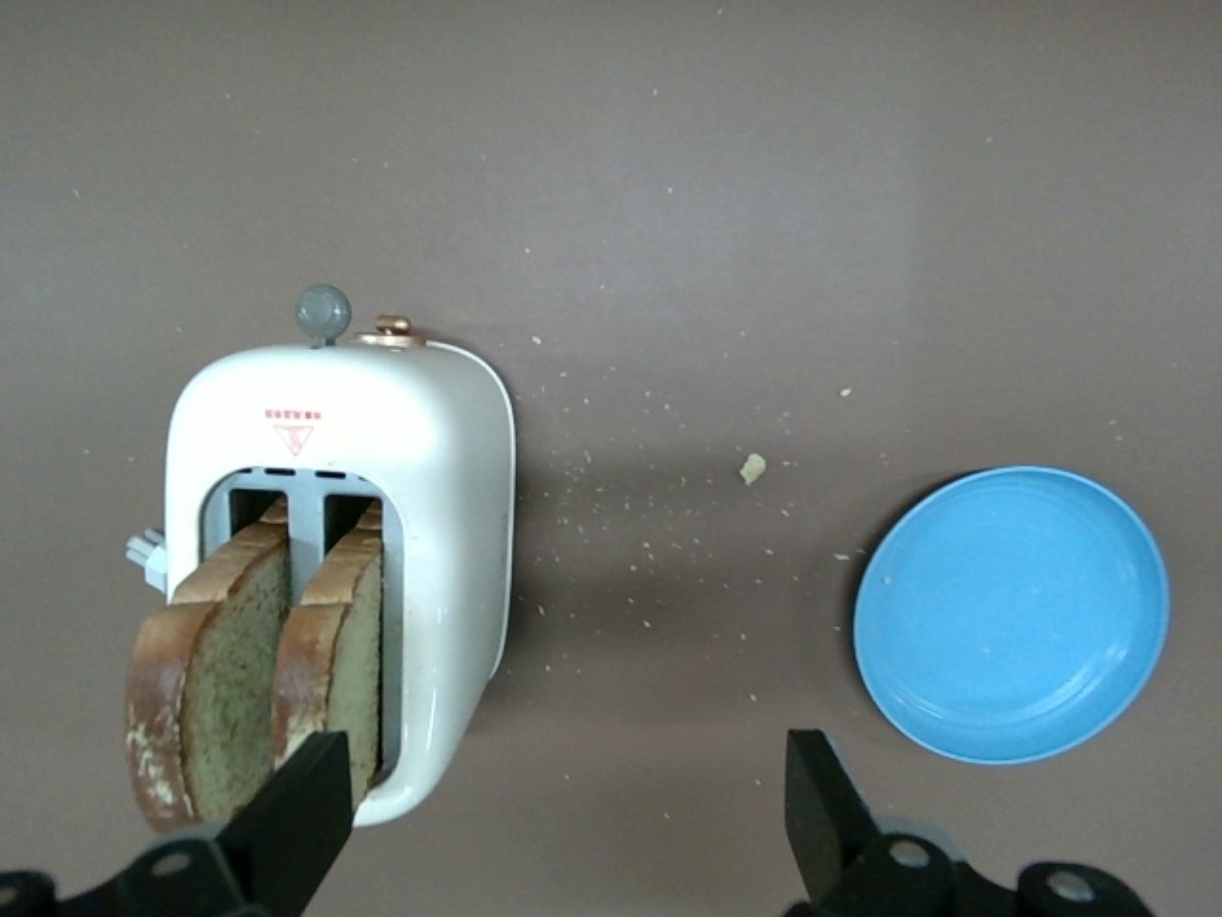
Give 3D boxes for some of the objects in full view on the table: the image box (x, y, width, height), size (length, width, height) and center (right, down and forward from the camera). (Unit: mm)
1. blue plate: [855, 466, 315, 298]; [194, 188, 20]; [258, 103, 477] mm

